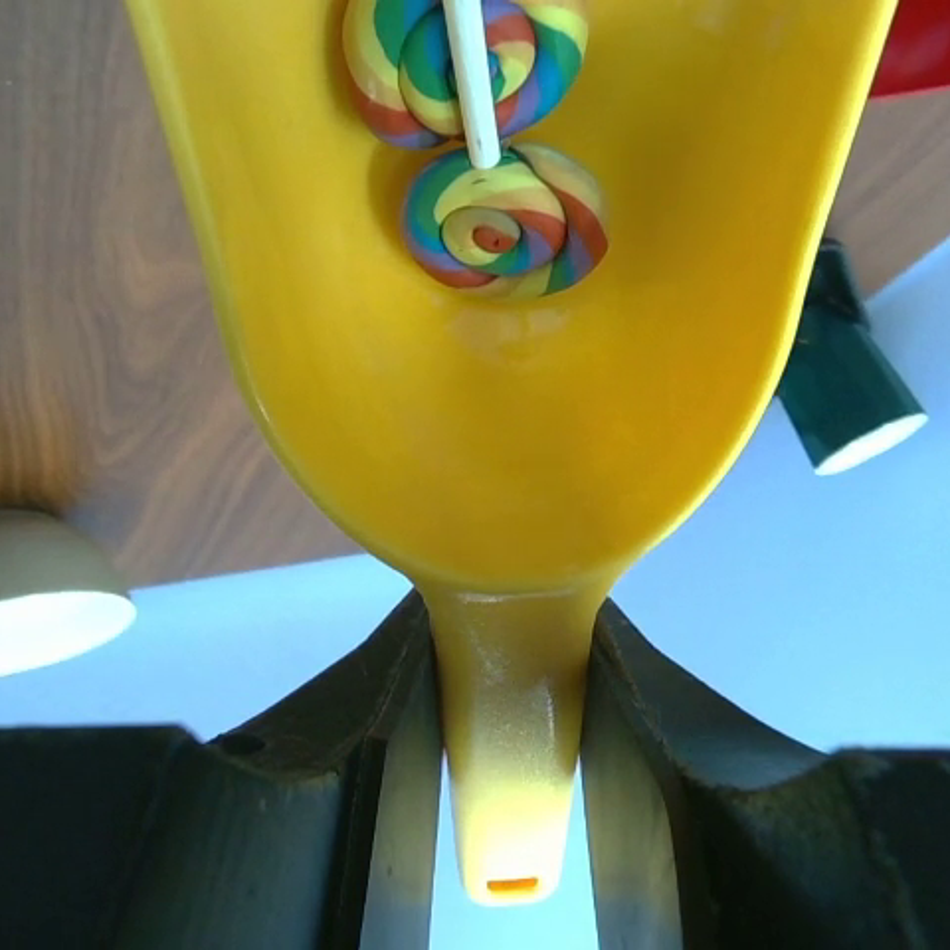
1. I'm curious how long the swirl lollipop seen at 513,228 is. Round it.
1 inch
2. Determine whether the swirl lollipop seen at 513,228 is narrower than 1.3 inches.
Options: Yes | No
Yes
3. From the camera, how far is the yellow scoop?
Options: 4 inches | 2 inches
4 inches
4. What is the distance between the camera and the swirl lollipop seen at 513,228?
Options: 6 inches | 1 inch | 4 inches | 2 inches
4 inches
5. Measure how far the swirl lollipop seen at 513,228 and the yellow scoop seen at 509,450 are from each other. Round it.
1 inch
